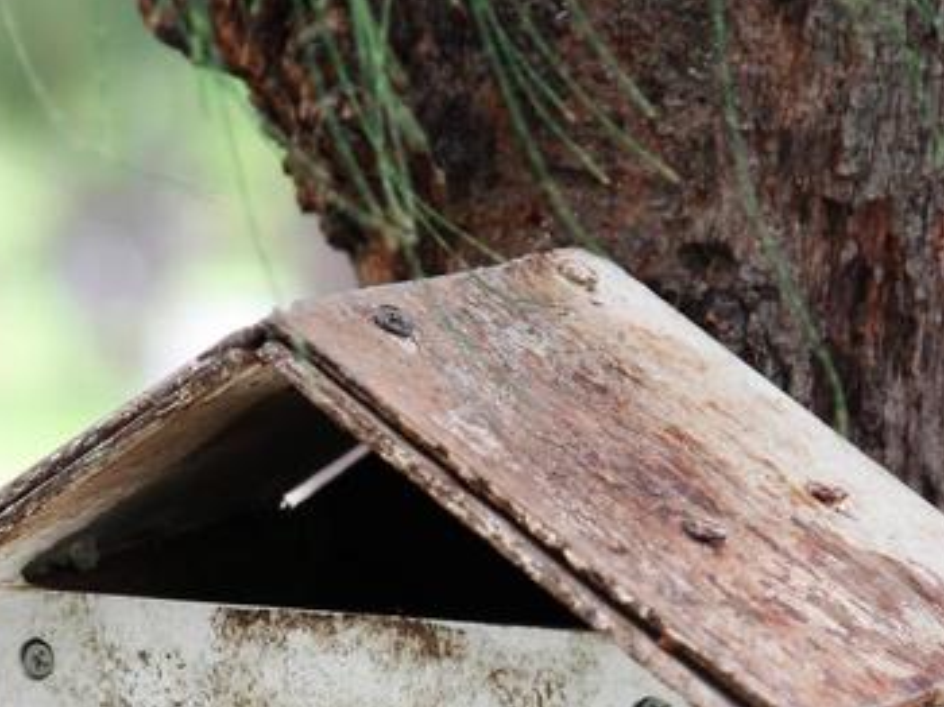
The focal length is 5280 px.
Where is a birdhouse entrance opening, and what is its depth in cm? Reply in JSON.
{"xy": [300, 535], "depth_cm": 110.4}
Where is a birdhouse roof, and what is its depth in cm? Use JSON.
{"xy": [554, 500], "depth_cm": 94.8}
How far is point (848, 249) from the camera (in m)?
1.064
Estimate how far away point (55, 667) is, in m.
1.022
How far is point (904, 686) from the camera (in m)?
0.947
